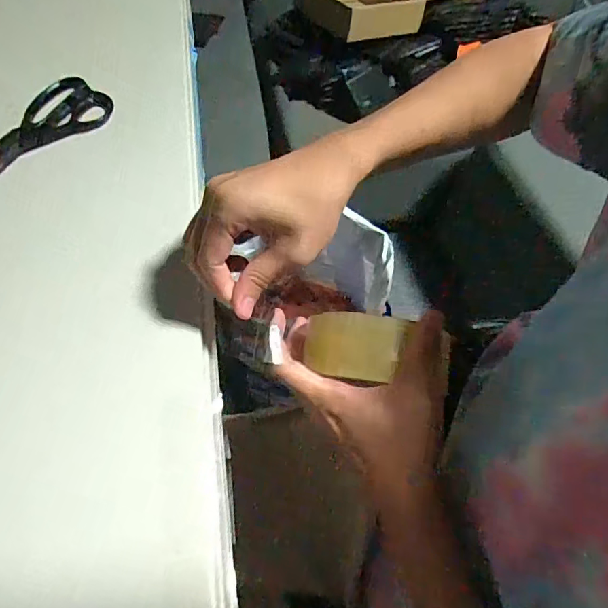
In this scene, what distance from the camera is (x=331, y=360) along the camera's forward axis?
35.5cm

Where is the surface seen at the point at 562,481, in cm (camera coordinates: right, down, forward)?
(13.6, 9.4, 26.3)

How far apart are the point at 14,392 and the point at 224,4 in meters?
1.020

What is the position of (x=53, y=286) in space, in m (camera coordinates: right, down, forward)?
(-0.253, -0.018, 0.455)

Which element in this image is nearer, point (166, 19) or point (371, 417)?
point (371, 417)

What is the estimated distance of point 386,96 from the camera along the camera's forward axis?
1225mm

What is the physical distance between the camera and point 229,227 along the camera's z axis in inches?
11.49

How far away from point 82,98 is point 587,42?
1.475ft

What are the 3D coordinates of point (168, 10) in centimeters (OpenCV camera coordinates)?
(-19.5, -42.3, 64.8)

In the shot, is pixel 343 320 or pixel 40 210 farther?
pixel 40 210

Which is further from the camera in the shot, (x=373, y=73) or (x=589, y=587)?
(x=373, y=73)

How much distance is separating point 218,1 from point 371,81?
0.414 meters

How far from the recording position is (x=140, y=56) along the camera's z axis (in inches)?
28.01

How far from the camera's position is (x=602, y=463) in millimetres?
243

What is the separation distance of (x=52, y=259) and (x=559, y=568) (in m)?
0.469

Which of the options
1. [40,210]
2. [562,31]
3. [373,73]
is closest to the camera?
[562,31]

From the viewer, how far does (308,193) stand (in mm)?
309

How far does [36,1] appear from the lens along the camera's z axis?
24.70 inches

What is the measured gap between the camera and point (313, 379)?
34.5 cm

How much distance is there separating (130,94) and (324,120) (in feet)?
1.941

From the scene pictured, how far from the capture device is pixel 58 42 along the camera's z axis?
67.6 centimetres

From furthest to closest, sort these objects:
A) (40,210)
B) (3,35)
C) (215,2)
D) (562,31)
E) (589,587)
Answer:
1. (215,2)
2. (3,35)
3. (40,210)
4. (562,31)
5. (589,587)

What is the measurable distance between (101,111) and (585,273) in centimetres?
45.7
